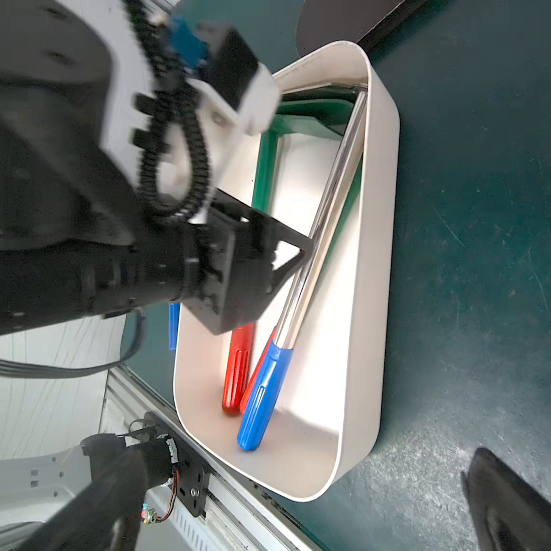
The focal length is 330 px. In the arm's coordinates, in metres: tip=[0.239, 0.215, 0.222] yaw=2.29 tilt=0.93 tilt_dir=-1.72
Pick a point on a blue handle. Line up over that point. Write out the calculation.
Blue handle: pixel (274, 368)
Going straight down, the gripper lands at: (480, 399)
Offset right in the image ≈ -0.175 m
Offset up in the image ≈ 0.017 m
Image right, in the arm's axes = (cos(yaw), sin(yaw)) = (cos(2.29), sin(2.29)) = (-0.659, 0.752)
Image up, in the arm's axes = (-sin(yaw), cos(yaw)) = (-0.752, -0.659)
Move = offset right × image right + offset up × image up = -0.175 × (-0.659, 0.752) + 0.017 × (-0.752, -0.659) = (0.103, -0.143) m
Target = tip + move = (0.239, 0.215) + (0.103, -0.143) = (0.342, 0.072) m
Distance to move = √(0.103² + (-0.143)²) = 0.176 m
Already lined up (within 0.02 m)? 0.176 ≥ 0.02, so no
